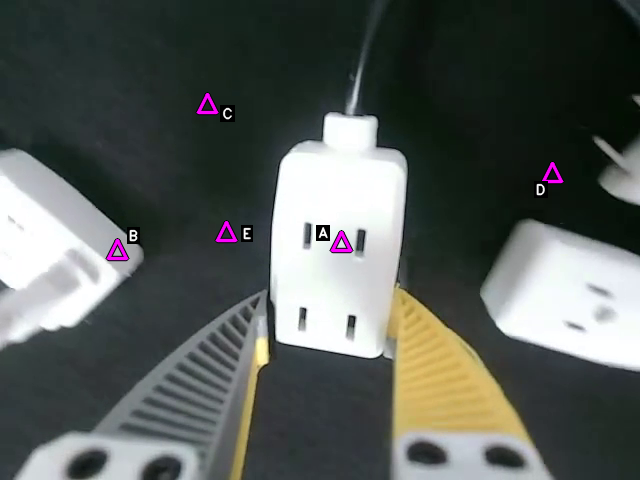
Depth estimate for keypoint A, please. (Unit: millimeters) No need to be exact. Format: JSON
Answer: {"result_mm": 107}
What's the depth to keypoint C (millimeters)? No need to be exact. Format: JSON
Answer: {"result_mm": 128}
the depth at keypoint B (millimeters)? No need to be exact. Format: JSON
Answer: {"result_mm": 136}
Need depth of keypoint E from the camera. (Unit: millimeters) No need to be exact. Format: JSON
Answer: {"result_mm": 142}
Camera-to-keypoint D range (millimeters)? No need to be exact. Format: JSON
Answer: {"result_mm": 128}
